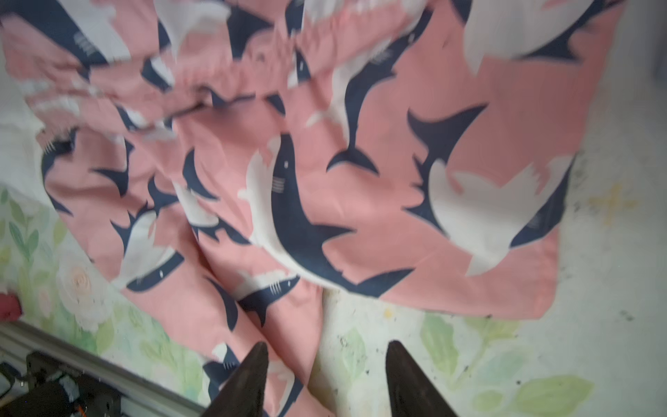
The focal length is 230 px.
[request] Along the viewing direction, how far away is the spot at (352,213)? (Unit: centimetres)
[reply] approx. 21.1 centimetres
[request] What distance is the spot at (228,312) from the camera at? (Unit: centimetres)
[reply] approx. 20.7 centimetres
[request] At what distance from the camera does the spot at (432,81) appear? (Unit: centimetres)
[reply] approx. 18.3 centimetres
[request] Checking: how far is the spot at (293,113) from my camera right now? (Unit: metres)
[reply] approx. 0.212 metres
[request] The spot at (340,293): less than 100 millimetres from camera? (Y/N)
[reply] N
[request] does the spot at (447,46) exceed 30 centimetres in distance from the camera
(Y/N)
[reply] N
